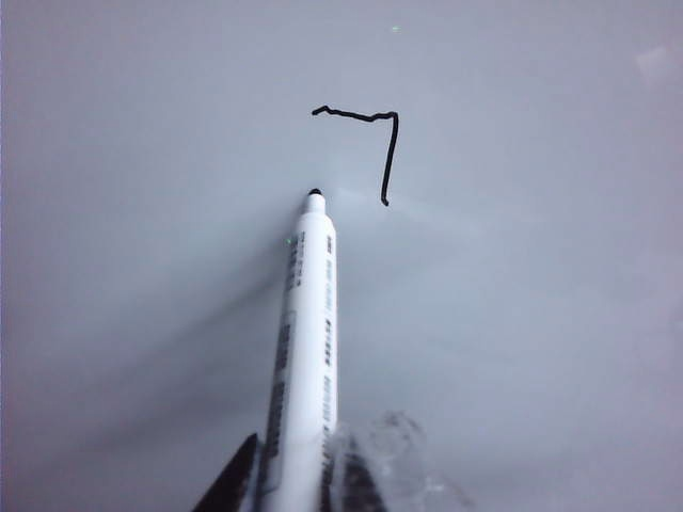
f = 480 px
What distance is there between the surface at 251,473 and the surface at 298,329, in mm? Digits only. 43
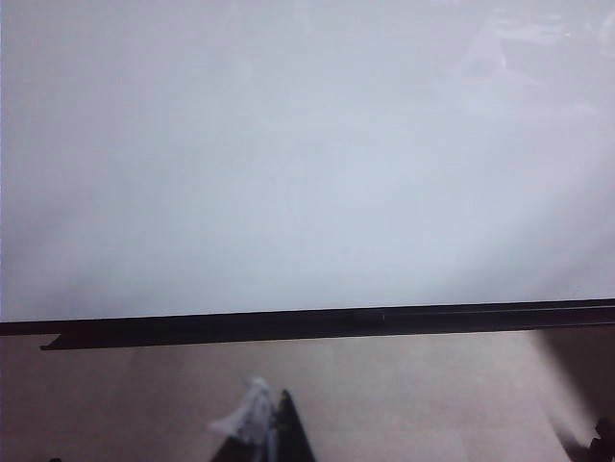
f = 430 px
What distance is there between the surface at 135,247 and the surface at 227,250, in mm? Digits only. 88
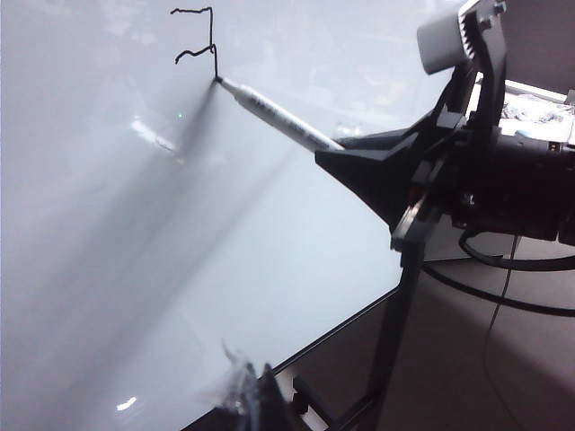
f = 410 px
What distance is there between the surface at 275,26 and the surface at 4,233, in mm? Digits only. 243
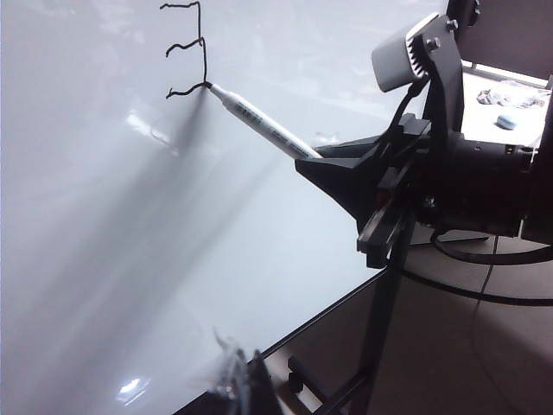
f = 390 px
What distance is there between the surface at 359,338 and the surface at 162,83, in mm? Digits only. 1313
